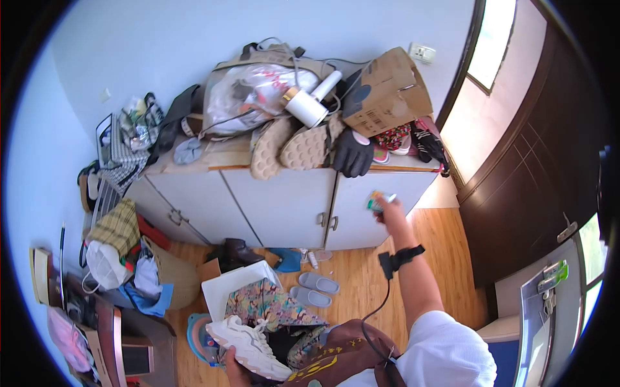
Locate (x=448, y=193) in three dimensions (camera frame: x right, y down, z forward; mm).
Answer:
(1262, -12, 1502)

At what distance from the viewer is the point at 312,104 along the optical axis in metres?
0.536

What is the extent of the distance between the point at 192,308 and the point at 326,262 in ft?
3.288

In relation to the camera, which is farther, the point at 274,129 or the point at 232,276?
the point at 232,276

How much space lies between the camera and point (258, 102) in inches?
20.13

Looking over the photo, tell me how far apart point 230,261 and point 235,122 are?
85.7cm

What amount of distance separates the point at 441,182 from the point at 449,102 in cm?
113.4

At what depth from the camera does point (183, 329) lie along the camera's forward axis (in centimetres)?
94.3

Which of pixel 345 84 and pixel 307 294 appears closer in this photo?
pixel 345 84

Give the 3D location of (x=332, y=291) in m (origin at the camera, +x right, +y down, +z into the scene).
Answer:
(0.134, 0.599, 1.126)

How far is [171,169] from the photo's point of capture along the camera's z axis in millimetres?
586

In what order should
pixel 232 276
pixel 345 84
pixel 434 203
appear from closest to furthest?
pixel 345 84 → pixel 232 276 → pixel 434 203

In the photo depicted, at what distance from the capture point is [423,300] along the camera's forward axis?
0.313 m

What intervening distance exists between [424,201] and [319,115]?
136.2 centimetres

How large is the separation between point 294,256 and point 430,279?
99.5 centimetres

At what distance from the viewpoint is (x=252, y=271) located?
0.913m

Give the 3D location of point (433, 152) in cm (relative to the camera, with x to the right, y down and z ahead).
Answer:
(43.1, -14.8, 58.6)

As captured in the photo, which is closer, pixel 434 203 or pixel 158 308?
pixel 158 308

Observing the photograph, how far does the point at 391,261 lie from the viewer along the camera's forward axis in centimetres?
41.8

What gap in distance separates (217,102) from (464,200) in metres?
1.874

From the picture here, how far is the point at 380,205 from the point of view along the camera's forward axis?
0.492 metres

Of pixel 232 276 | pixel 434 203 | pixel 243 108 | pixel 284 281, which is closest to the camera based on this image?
pixel 243 108

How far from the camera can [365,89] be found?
525 millimetres
